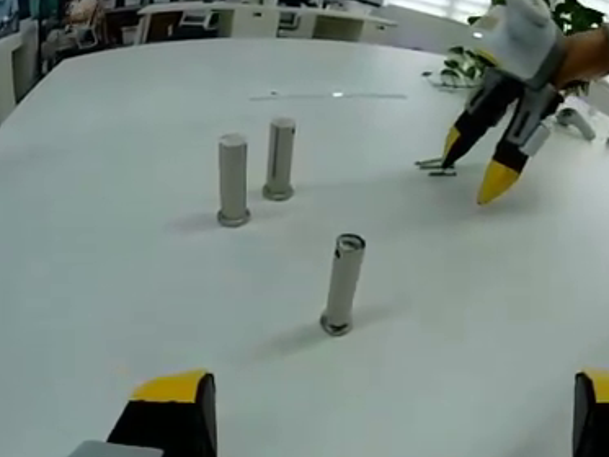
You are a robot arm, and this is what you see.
**In this picture, how far from the camera is pixel [368, 134]?**
approximately 42.2 cm

**distance from camera to pixel [454, 402]?**
approximately 15.7 cm

**If I'm looking through this camera, how far away is pixel [293, 288]?**
approximately 21.8 cm

**How far away from the viewer does pixel [415, 61] sit?**
approximately 98.9 cm

**Find the distance between pixel [358, 85] and the camera.**
approximately 60.8 cm

**Determine whether pixel [467, 157] is positioned at a distance of less than 20 cm from the camera. True or false?**
false

**So how far away from us is pixel [425, 49] in this picture?**
approximately 312.2 cm

